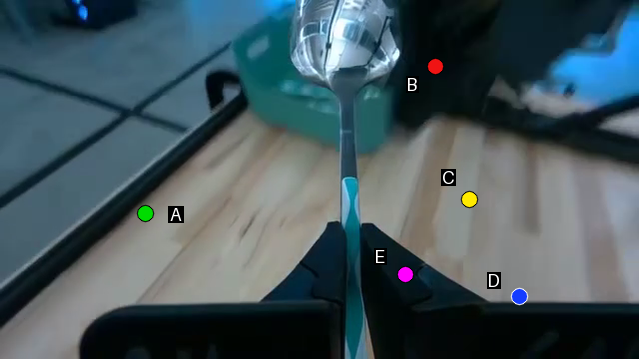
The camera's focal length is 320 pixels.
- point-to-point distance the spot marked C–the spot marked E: 17 inches.
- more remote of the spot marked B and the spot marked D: The spot marked D.
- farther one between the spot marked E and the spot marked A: The spot marked A.
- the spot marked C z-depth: 18 inches.
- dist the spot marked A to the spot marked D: 18 inches.
